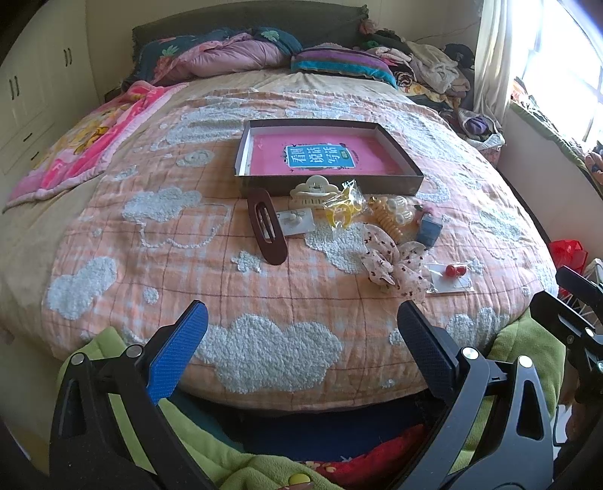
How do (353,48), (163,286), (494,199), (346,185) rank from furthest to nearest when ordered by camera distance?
(353,48), (494,199), (346,185), (163,286)

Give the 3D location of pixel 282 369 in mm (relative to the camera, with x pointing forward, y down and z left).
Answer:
(213, 133, 19)

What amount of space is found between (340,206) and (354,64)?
3.927 ft

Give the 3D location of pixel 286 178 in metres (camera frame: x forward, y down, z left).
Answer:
(0.317, -0.086, 0.020)

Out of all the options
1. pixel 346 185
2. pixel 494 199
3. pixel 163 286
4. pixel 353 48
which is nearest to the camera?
pixel 163 286

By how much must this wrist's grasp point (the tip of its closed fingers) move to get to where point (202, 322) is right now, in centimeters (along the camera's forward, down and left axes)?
(-2.9, 0.6, 4.8)

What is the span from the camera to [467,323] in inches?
9.26

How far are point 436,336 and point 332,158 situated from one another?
38.8 centimetres

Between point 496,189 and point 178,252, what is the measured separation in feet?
2.214

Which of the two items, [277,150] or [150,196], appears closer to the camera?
[150,196]

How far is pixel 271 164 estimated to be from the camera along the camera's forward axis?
1.294ft

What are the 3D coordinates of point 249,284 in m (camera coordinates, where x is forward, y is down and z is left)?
(0.250, 0.049, 0.057)

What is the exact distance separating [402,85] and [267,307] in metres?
1.802

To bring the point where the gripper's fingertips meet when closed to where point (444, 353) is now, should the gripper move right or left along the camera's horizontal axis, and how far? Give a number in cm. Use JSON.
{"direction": "right", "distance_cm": 5.3}

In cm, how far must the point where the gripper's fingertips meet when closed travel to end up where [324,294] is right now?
12.2

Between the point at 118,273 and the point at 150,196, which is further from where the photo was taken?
the point at 150,196

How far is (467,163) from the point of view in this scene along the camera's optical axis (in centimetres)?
48.5

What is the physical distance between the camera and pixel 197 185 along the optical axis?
0.352m

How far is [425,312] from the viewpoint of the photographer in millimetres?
239

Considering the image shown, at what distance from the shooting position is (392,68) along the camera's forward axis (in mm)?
1254

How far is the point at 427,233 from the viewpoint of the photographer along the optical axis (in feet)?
0.946

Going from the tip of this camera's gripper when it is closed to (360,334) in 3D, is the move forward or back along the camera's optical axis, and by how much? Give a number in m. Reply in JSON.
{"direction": "forward", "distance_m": 0.098}

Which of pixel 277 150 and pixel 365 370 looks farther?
pixel 277 150

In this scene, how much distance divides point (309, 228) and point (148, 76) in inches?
55.32

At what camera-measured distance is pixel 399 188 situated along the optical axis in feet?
1.160

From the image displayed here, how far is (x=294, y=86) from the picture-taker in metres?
0.818

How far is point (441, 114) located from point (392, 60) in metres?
0.554
